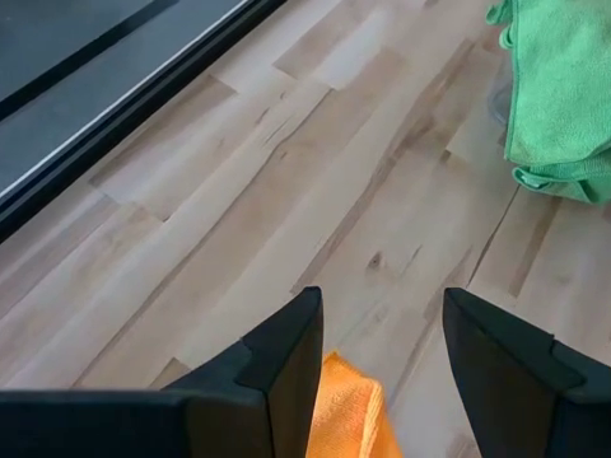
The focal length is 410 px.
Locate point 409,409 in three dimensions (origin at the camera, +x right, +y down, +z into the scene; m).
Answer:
(0.084, 0.145, 0.323)

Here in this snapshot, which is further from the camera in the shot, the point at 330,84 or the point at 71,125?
the point at 71,125

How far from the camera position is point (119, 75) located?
162.2 cm

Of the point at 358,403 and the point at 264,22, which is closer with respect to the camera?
the point at 358,403

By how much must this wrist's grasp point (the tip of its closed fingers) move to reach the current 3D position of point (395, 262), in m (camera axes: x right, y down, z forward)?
(0.062, 0.011, 0.270)

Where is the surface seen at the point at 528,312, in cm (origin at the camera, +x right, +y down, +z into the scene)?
(20.4, 7.6, 35.6)

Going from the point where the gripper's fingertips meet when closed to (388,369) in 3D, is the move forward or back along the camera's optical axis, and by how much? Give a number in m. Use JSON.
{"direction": "forward", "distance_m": 0.228}

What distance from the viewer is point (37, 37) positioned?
170.2 cm

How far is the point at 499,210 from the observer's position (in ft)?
1.32

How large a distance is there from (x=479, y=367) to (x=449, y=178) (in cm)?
36.6

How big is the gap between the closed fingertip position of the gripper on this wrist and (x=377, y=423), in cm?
22.9

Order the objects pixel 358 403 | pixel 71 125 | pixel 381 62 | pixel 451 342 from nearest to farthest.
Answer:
pixel 451 342 → pixel 358 403 → pixel 381 62 → pixel 71 125

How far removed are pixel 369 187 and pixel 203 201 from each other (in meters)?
0.16

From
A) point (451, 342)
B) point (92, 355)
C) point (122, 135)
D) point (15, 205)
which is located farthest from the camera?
point (122, 135)

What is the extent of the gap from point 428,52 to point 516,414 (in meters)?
0.51

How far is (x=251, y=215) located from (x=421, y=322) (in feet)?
0.61

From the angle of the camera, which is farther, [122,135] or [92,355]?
[122,135]

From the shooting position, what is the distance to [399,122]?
0.45 m

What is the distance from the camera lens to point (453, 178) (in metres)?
0.42

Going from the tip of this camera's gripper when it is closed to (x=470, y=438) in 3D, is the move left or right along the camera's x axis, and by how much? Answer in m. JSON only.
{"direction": "right", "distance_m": 0.109}

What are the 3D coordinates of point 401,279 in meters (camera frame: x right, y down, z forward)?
(0.088, 0.046, 0.370)

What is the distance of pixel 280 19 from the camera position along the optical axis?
20.27 inches

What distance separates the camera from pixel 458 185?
41.4cm

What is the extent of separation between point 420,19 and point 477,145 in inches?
8.00

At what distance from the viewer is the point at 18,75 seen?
1.61 meters

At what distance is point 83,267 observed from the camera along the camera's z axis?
377mm

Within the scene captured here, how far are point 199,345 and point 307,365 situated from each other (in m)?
0.29
